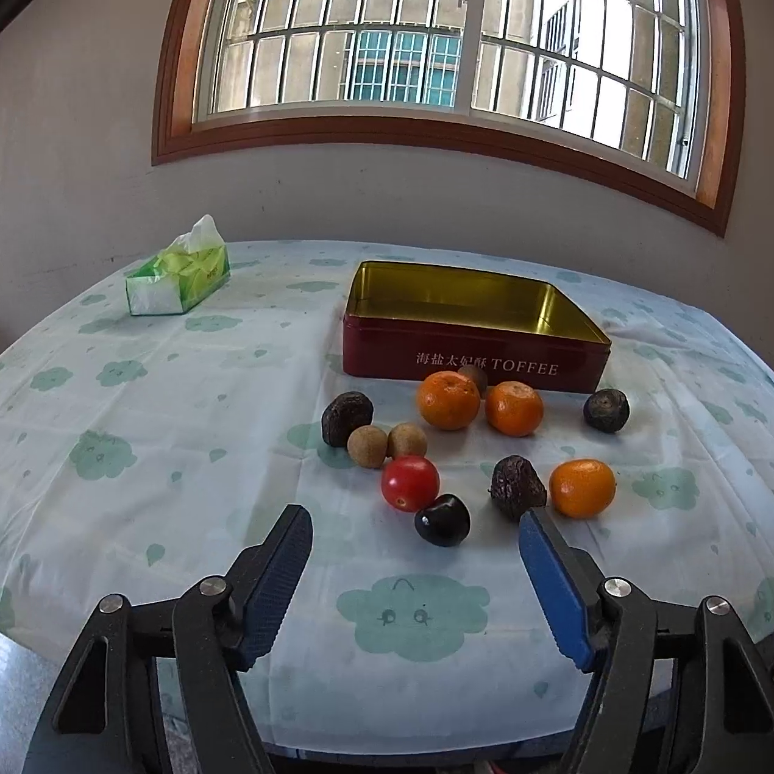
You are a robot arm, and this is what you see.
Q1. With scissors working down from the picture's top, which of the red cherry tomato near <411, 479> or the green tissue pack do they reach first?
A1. the green tissue pack

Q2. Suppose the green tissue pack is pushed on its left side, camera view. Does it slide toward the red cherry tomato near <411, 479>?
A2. yes

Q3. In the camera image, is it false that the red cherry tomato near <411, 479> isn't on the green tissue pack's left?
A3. no

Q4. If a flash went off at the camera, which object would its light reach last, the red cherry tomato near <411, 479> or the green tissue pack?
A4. the green tissue pack

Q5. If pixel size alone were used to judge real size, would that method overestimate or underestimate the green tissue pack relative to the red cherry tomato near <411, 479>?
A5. underestimate

